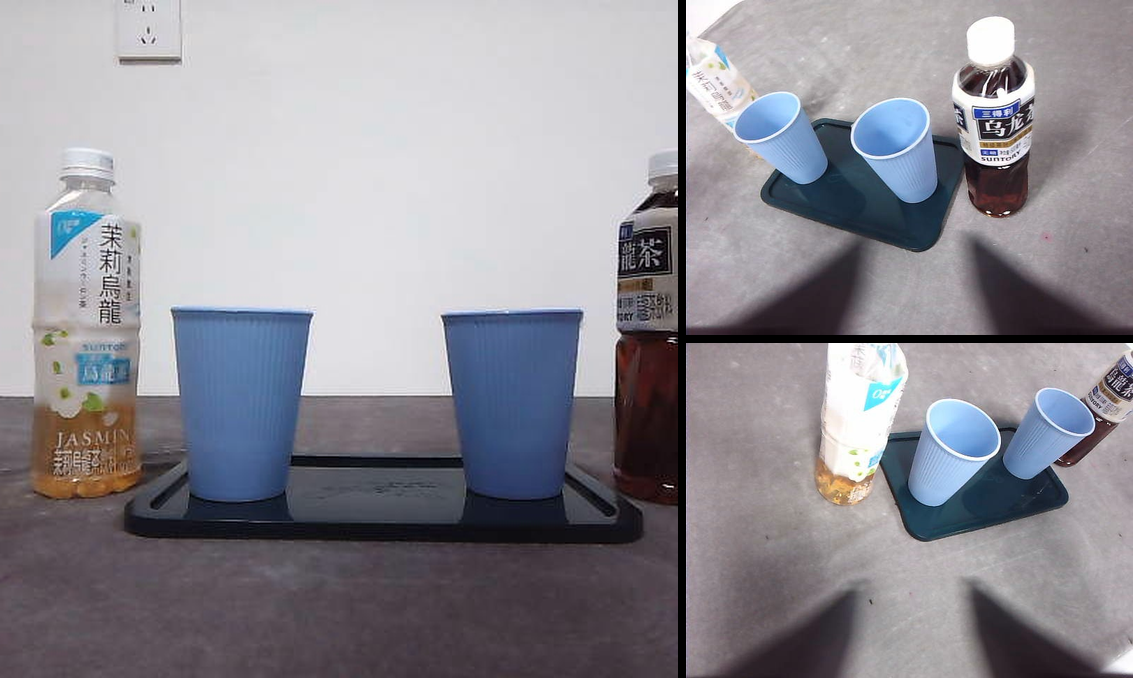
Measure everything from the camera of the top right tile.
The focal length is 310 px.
**Question:** Before grasping the dark bottle located at (993, 133), what lateral and vertical alignment move is needed?
**Answer:** Right 60 mm / up 9 mm.

**Question:** How far forward must the end effector still travel before its fingertips draw level with the dark bottle located at (993, 133)?
**Answer:** Roughly 130 mm.

